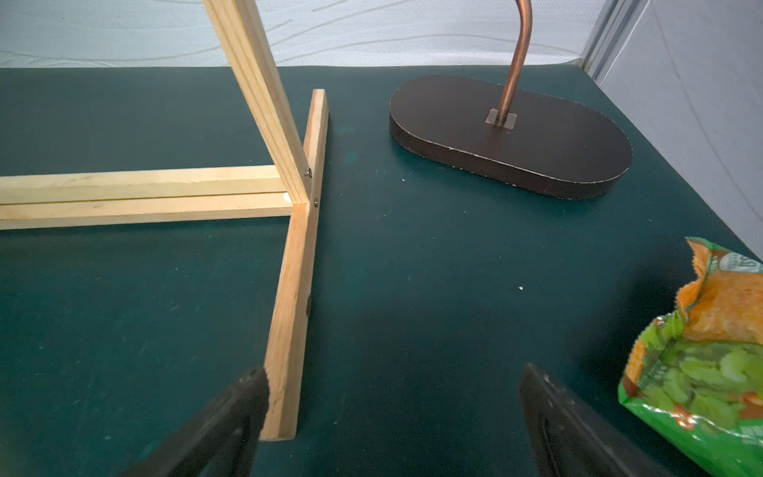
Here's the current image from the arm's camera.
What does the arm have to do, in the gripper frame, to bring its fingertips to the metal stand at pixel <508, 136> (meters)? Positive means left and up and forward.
[-0.11, 0.05, 0.20]
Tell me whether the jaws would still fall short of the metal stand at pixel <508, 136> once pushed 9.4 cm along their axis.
yes
